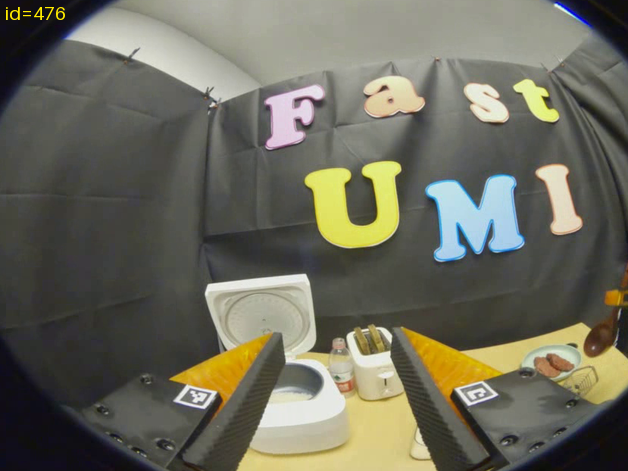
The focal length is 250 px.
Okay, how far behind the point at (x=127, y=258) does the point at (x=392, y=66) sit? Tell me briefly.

Roughly 0.115m farther from the camera.

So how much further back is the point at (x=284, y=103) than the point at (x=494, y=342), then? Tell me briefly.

0.298m.

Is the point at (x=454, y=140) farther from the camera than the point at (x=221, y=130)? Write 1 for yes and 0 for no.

0

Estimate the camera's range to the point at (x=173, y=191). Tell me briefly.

Roughly 0.880m.

